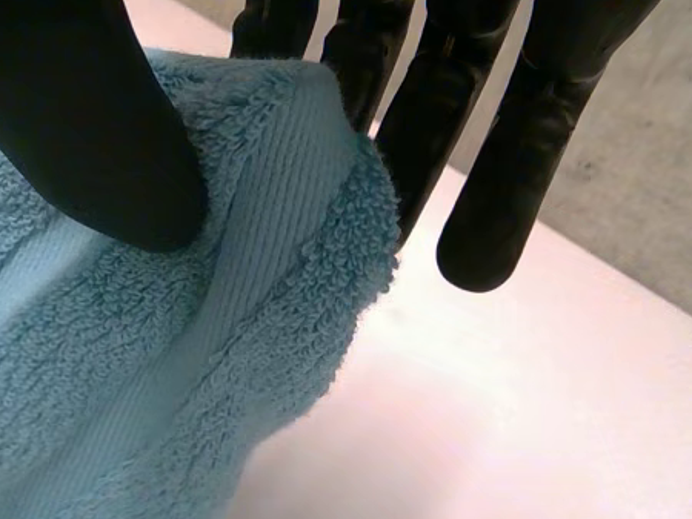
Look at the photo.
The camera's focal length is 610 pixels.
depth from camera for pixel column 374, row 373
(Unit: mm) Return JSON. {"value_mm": 396}
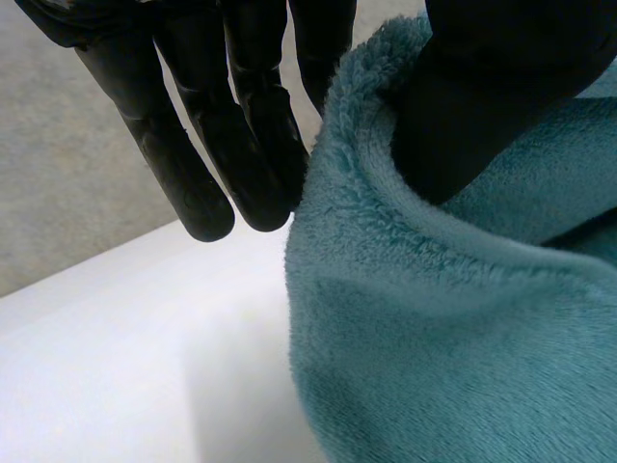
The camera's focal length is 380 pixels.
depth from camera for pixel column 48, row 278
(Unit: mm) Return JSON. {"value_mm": 599}
